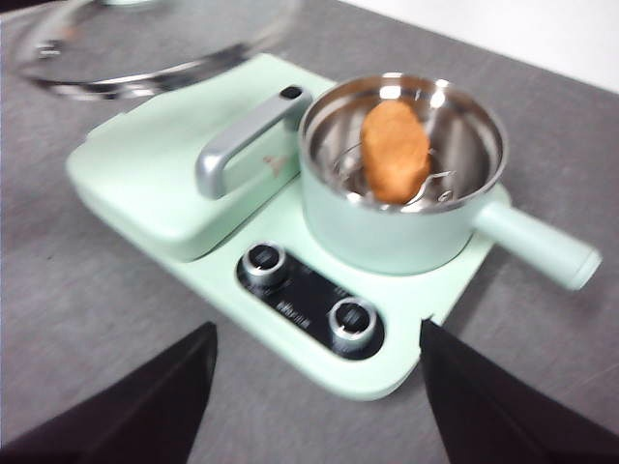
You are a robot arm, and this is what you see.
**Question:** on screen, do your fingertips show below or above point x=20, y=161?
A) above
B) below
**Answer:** B

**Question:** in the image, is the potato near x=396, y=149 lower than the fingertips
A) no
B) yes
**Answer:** A

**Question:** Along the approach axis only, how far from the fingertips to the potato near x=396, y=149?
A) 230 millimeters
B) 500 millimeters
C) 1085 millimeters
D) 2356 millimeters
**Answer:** A

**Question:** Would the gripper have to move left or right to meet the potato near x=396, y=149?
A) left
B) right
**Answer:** B

